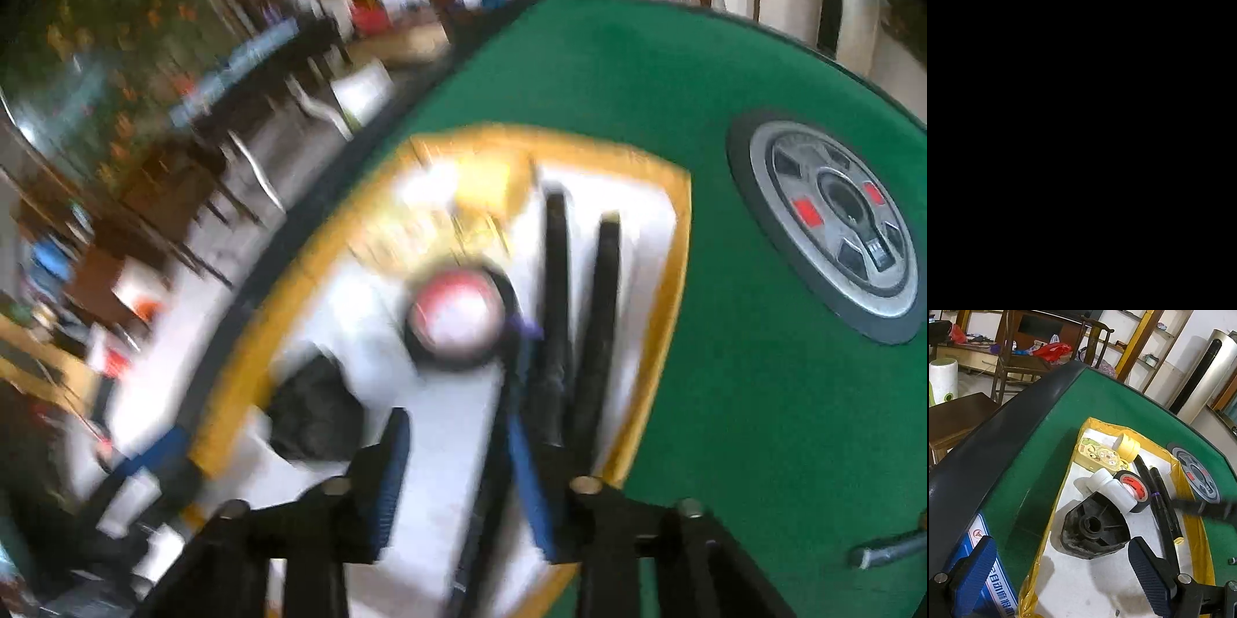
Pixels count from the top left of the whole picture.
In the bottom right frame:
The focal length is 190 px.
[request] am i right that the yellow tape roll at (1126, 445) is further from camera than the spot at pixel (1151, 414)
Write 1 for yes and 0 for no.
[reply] 0
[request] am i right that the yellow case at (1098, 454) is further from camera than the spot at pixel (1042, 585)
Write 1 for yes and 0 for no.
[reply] 1
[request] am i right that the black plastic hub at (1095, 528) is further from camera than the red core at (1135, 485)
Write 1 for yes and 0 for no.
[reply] 0
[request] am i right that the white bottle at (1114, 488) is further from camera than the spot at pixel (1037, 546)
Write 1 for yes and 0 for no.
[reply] 1
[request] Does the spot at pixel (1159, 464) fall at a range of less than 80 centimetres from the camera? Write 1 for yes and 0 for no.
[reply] 1
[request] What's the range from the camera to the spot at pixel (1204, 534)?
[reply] I'd say 7.9 inches.
